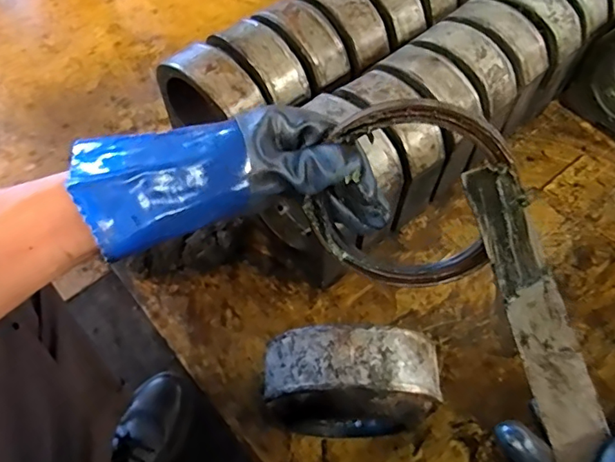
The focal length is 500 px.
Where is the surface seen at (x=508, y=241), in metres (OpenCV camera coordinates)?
(0.133, 0.007, 0.329)

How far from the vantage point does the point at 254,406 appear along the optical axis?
2.612ft

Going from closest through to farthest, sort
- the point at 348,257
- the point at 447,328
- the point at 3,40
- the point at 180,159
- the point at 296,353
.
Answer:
the point at 180,159 < the point at 348,257 < the point at 296,353 < the point at 447,328 < the point at 3,40

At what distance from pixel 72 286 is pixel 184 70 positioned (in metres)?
0.44

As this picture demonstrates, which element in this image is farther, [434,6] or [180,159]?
[434,6]

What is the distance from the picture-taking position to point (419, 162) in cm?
83.0

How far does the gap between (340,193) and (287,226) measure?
54.6 centimetres

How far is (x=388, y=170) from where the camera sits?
0.79 metres

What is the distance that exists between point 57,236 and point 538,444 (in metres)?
0.32

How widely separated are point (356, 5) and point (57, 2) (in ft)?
3.01

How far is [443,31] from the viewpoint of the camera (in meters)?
0.94

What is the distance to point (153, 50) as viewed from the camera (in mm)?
1280

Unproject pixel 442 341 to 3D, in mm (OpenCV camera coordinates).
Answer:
(233, 190, 864)

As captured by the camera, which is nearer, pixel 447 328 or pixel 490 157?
pixel 490 157

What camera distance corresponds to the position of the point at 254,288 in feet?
3.00

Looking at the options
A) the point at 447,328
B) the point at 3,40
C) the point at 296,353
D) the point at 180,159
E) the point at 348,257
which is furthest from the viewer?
the point at 3,40

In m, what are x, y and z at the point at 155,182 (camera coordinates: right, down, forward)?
(-0.099, -0.032, 0.327)

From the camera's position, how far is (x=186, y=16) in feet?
4.44

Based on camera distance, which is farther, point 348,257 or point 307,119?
point 348,257

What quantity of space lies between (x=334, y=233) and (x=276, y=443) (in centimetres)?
48.7

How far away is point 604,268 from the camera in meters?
0.94

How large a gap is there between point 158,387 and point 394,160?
0.52 metres

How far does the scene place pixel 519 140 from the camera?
1103 mm
